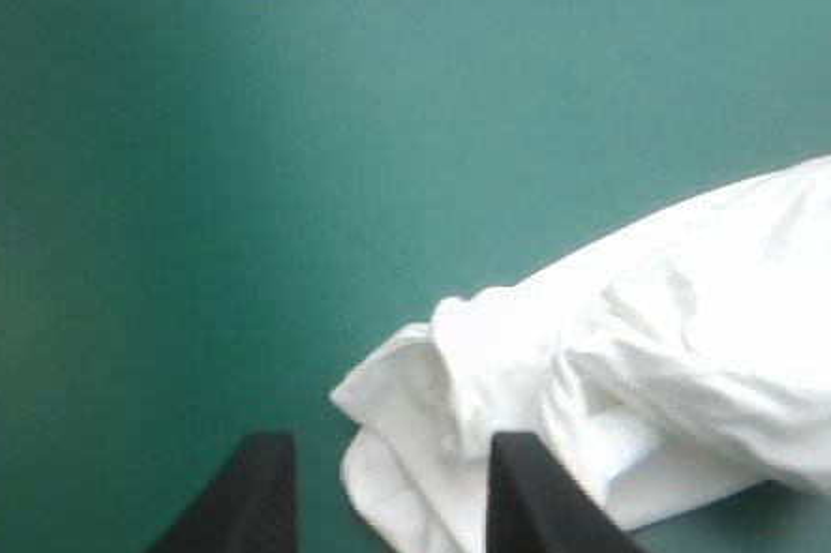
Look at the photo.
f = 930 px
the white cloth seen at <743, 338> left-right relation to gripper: right
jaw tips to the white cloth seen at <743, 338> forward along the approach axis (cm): 17
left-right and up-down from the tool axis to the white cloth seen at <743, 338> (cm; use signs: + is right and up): [12, -6]
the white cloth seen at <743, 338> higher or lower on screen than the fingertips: higher
